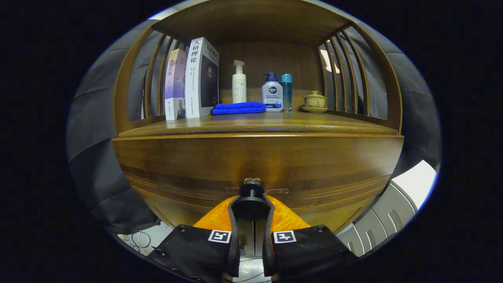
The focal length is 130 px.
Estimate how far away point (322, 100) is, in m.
0.33
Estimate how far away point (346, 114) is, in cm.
29.3
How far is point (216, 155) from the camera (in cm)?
13.7
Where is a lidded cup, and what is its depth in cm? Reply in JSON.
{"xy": [314, 100], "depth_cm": 33.6}
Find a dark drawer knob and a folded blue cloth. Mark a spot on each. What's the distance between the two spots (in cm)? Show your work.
Dark drawer knob: at (252, 189), depth ≈ 13.4 cm
Folded blue cloth: at (238, 108), depth ≈ 30.7 cm
Offset across the image ≈ 16.7 cm
Depth offset = 30.7 − 13.4 = 17.3 cm
Straight-line distance = √(offset across the image² + depth offset²) = √(16.7² + 17.3²) = 24.0 cm
